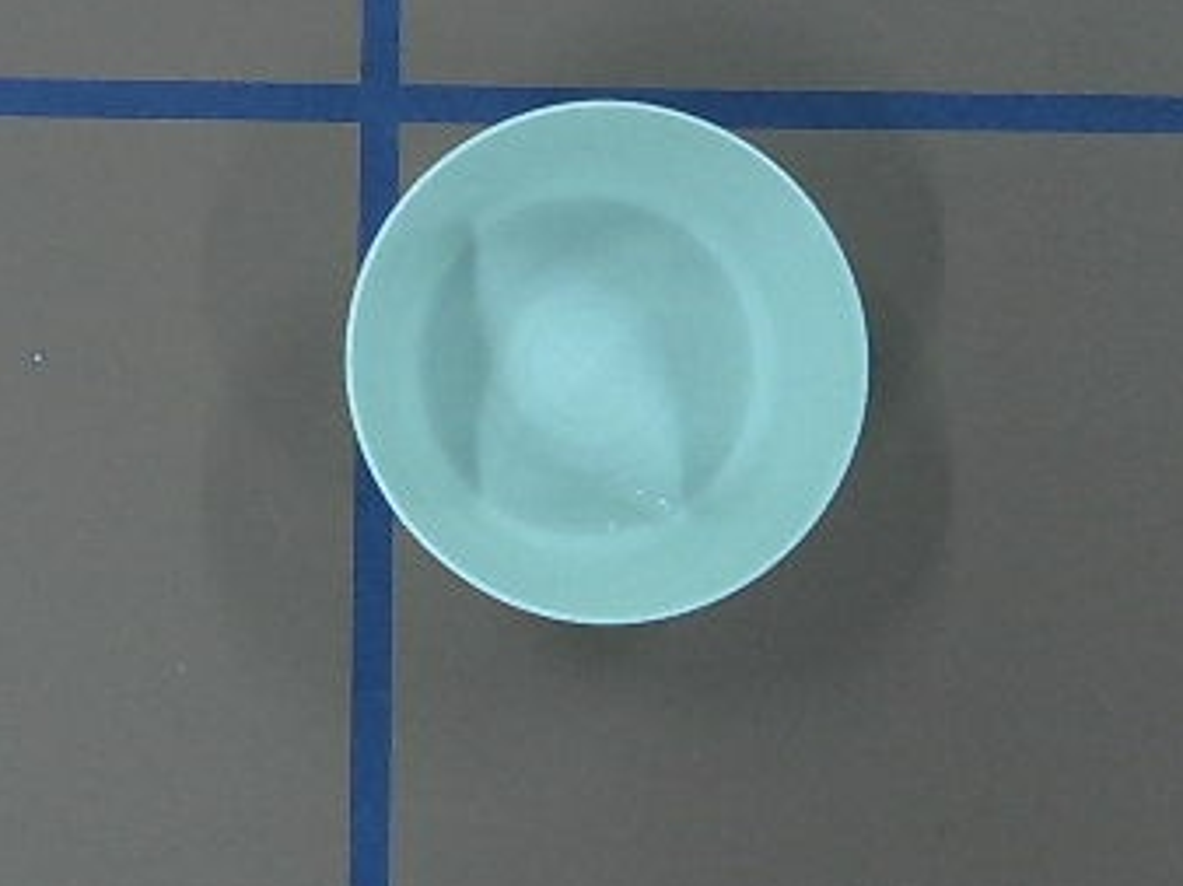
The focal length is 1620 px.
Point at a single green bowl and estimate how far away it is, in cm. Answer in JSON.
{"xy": [607, 358], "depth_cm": 41.6}
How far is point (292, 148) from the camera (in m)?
0.42
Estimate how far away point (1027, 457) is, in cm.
42.0
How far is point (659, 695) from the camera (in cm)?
41.5
